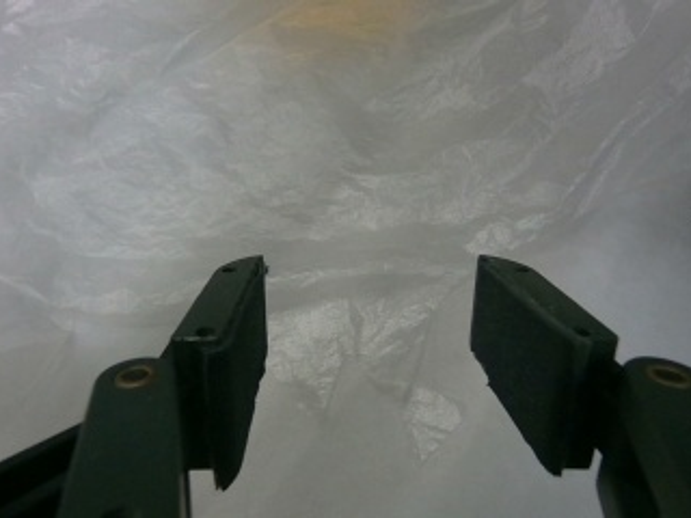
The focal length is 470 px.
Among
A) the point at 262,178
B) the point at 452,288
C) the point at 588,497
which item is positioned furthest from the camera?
the point at 262,178

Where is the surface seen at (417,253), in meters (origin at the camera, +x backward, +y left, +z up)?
(-0.183, -0.028, 0.002)

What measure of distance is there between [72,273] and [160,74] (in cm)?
11.6

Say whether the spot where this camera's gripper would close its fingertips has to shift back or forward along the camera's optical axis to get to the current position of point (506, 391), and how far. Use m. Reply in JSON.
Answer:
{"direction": "back", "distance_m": 0.022}

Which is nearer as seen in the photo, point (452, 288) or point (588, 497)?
point (588, 497)

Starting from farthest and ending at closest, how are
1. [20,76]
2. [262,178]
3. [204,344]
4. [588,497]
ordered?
[20,76]
[262,178]
[588,497]
[204,344]

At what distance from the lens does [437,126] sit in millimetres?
213

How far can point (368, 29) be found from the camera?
25.0cm

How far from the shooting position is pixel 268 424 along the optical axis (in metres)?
0.155

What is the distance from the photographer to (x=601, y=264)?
17.9 cm

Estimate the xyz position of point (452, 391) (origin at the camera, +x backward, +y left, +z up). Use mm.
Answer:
(-158, -36, -44)

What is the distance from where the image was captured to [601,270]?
7.00 inches

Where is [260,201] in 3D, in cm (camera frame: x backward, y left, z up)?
(-19.7, 3.6, 2.4)

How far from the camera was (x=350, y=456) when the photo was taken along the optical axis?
14.9 centimetres

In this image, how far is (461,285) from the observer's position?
17.7 centimetres

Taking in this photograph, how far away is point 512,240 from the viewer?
0.607 feet

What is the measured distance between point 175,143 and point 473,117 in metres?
0.137

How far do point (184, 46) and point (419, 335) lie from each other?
197mm

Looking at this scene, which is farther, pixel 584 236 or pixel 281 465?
pixel 584 236

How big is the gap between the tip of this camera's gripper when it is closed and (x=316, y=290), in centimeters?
6.6

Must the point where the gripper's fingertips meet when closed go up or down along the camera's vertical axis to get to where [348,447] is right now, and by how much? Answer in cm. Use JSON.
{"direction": "down", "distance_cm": 5.3}

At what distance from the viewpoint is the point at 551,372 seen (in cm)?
7.7

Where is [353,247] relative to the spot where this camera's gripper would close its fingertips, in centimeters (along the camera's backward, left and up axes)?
(-7.2, 0.3, 1.2)

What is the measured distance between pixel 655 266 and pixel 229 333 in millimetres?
169

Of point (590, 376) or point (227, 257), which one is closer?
point (590, 376)

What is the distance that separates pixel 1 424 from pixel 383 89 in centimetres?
20.7
